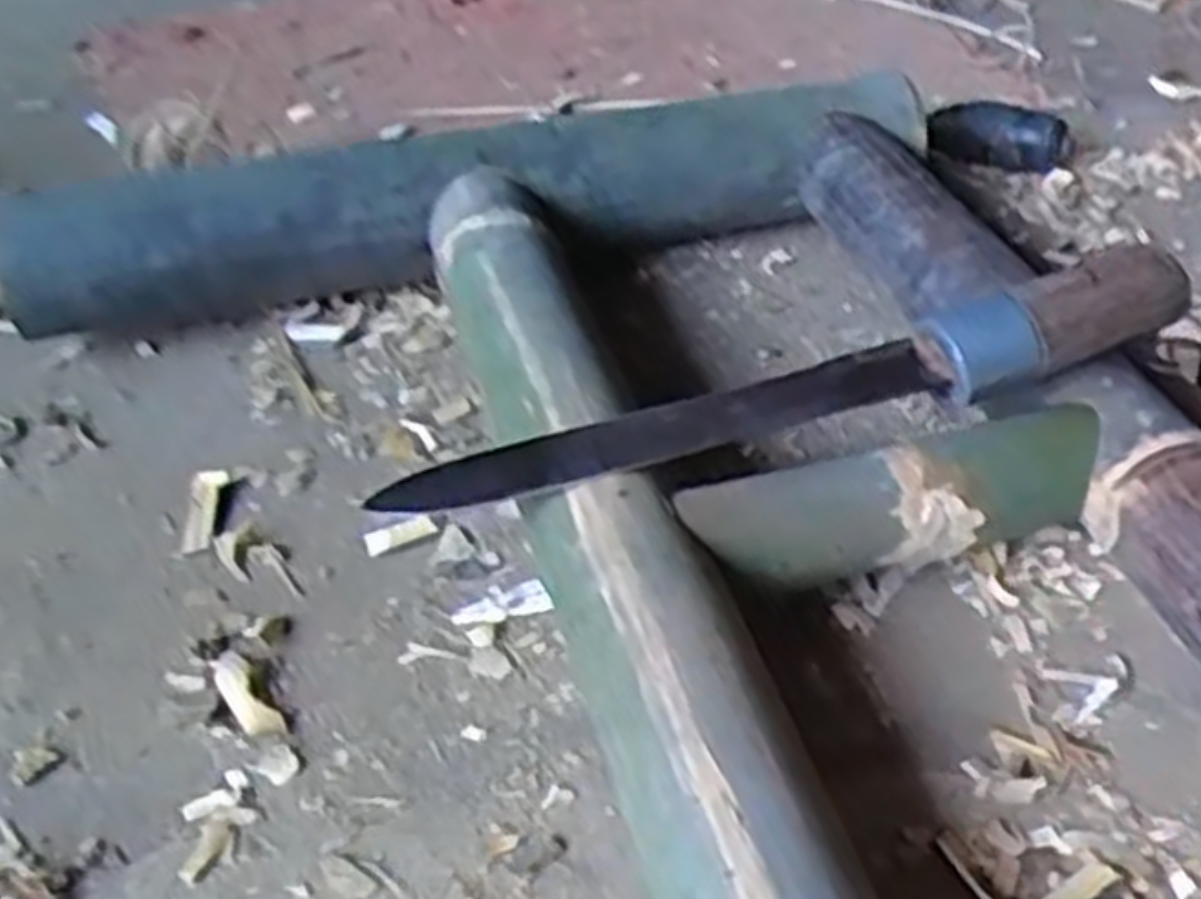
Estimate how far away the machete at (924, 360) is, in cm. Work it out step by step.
Endpoints: (401, 514), (1181, 262)
Physical span ≈ 30.5 cm
Span in the image = sqrt((1181 - 401)^2 + (514 - 262)^2) = 820 px
Focal length ≈ 1360 px
Distance from the camera = focal length * physical span / span in the image = 1360 * 30.5 / 820 = 50.6 cm
